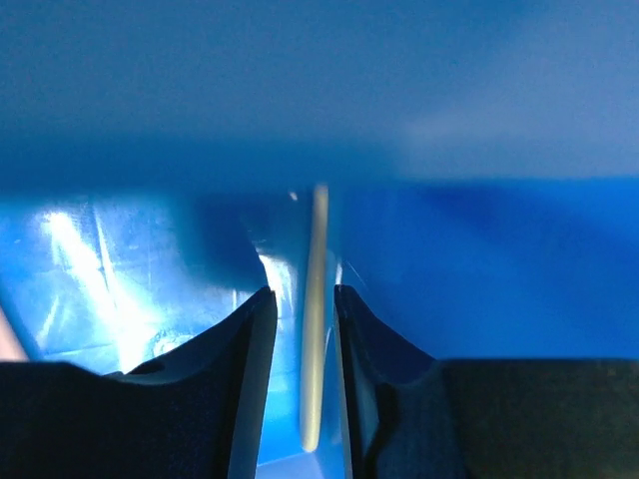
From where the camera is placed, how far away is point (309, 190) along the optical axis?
139 millimetres

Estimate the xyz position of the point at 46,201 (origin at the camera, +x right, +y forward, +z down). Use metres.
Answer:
(-0.080, 0.112, -0.013)

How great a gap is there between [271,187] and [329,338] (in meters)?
0.082

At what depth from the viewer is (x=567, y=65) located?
149mm

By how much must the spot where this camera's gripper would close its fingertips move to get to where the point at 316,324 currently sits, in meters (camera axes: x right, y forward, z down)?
(0.004, 0.021, 0.016)

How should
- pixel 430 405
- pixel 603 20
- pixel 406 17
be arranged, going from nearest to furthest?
pixel 430 405, pixel 406 17, pixel 603 20

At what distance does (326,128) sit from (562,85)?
0.099 metres

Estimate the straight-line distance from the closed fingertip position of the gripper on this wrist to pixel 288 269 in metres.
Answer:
0.011

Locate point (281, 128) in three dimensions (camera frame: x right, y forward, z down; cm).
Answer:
(-1.3, 12.5, -3.7)

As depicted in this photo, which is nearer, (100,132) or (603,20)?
(100,132)

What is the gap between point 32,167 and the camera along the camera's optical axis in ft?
0.348

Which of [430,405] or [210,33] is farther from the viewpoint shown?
[210,33]

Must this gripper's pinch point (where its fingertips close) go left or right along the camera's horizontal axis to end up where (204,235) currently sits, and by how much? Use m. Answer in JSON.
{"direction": "left", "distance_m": 0.034}

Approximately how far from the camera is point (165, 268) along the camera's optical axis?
0.444ft

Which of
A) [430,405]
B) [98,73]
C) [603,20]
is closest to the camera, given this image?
[430,405]

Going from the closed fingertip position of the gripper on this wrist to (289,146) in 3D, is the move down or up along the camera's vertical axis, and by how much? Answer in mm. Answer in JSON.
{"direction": "up", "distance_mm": 51}

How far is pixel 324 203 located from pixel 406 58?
56 mm

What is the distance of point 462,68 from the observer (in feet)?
0.445

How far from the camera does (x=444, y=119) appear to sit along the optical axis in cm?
14.3

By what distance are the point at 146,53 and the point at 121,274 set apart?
70 mm

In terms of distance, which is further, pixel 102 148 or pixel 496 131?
pixel 496 131

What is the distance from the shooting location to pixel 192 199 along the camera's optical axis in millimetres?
126

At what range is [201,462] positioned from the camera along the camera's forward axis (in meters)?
0.066

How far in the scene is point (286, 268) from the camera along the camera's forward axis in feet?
0.500

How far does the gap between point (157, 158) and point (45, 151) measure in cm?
2.8

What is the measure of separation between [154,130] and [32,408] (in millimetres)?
97

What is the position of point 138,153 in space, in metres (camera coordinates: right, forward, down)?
(-0.054, 0.114, -0.027)
